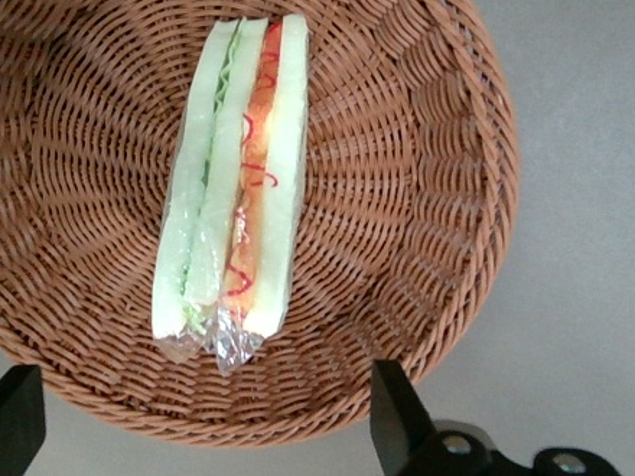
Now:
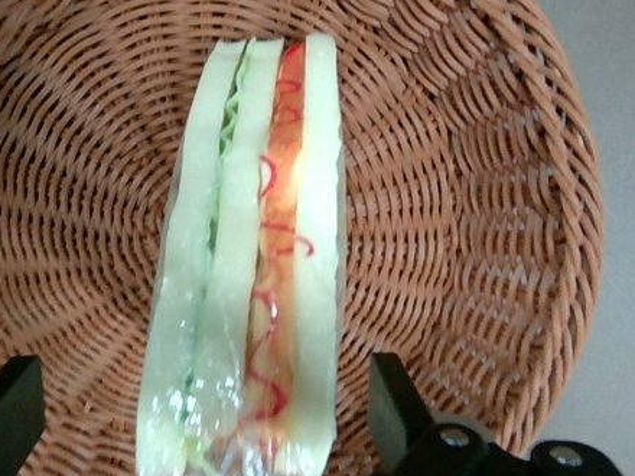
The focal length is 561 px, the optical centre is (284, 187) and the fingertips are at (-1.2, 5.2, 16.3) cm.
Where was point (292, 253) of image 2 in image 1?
[261, 185]
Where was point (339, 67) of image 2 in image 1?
[314, 39]
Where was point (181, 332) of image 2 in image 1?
[181, 238]
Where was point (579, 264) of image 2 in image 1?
[500, 197]
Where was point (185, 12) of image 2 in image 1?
out of view
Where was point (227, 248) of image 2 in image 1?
[215, 182]
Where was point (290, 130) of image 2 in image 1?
[266, 94]
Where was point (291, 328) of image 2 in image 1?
[257, 237]
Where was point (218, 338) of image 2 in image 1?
[207, 243]
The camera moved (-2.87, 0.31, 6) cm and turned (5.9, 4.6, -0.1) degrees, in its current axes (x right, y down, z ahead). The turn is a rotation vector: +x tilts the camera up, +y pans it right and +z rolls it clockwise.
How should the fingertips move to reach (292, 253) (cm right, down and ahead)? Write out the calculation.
Match in image 1: (261, 185)
Lens distortion: small
With the camera's turn undone = (261, 185) rotated by (-5.9, -4.6, 0.1) degrees = (215, 243)
Parallax in x = 215 - 292 = -77 px
Pixels from centre = 215 - 284 = -69 px
Depth = (focal length * move right - pixels from centre * move ahead) / parallax = (561 * (-2.87) - (-69) * 6) / (-77) = (-1610.07 - (-414)) / (-77) = -1196.07 / (-77) = 15.5 cm
Right of the camera = (x - centre x) * depth / focal length = (292 - 284) * 15.5 / 561 = 0.2 cm
Down from the camera = (y - centre y) * depth / focal length = (253 - 187) * 15.5 / 561 = 1.8 cm
Offset = (right, down, depth) - fingertips = (0.2, 1.8, 15.5) - (-1.2, 5.2, 16.3) = (1.4, -3.4, -0.8) cm
Between the fingers? no
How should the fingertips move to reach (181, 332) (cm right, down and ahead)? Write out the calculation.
Match in image 1: (181, 238)
Lens distortion: small
With the camera's turn undone = (181, 238) rotated by (-5.9, -4.6, 0.1) degrees = (132, 298)
Parallax in x = 132 - 181 = -49 px
Pixels from centre = 132 - 284 = -152 px
Depth = (focal length * move right - pixels from centre * move ahead) / parallax = (561 * (-2.87) - (-152) * 6) / (-49) = (-1610.07 - (-912)) / (-49) = -698.07 / (-49) = 14.2 cm
Right of the camera = (x - centre x) * depth / focal length = (181 - 284) * 14.2 / 561 = -2.6 cm
Down from the camera = (y - centre y) * depth / focal length = (332 - 187) * 14.2 / 561 = 3.7 cm
Offset = (right, down, depth) - fingertips = (-2.6, 3.7, 14.2) - (-1.2, 5.2, 16.3) = (-1.4, -1.5, -2.1) cm
Between the fingers? no
